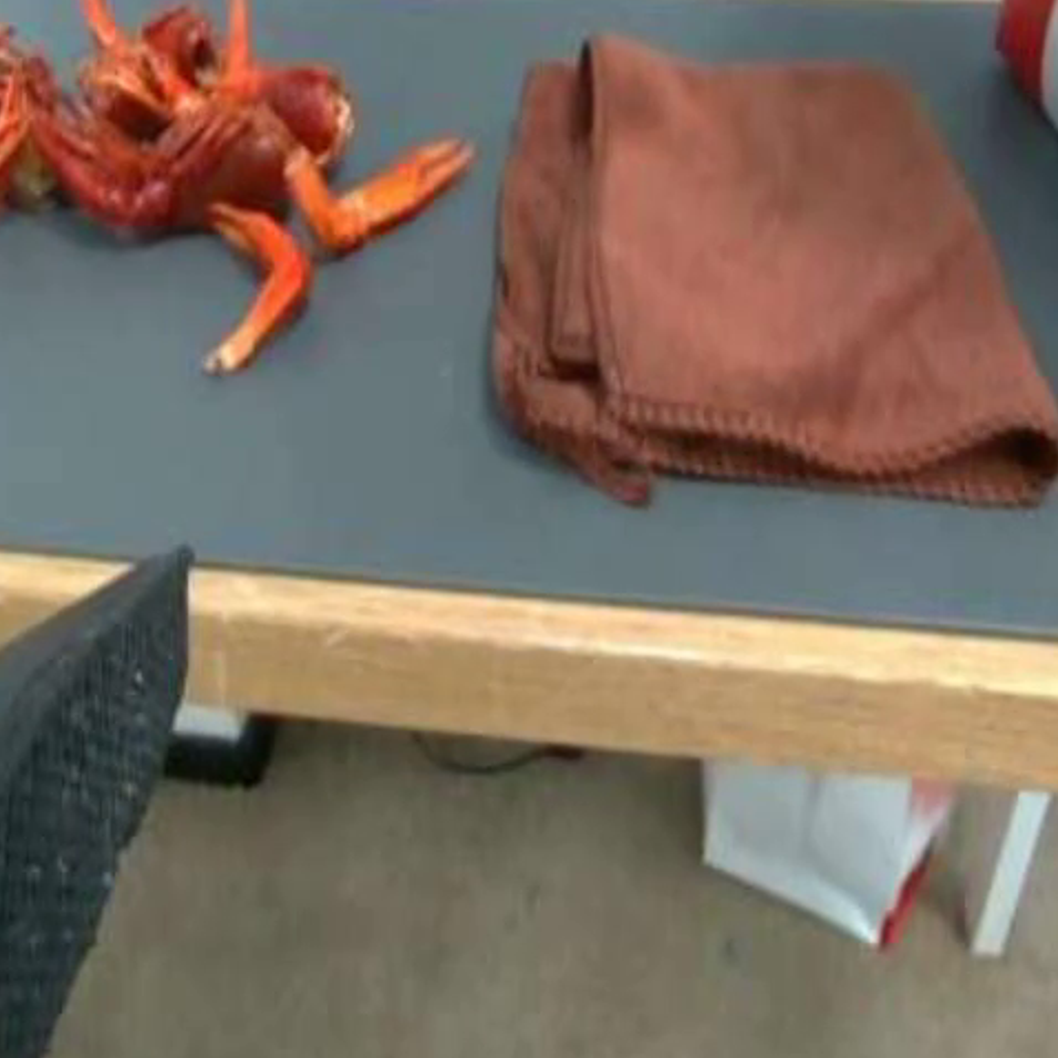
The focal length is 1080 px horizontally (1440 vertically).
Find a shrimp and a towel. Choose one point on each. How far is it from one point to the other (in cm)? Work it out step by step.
Shrimp: at (7, 136), depth ≈ 34.4 cm
Towel: at (764, 271), depth ≈ 30.8 cm
Difference across the image ≈ 23.8 cm
Depth difference = 34.4 − 30.8 = 3.6 cm
Straight-line distance = √(difference across the image² + depth difference²) = √(23.8² + 3.6²) = 24.1 cm
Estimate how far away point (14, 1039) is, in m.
0.09
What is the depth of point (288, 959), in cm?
104.7
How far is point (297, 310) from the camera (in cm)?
31.4
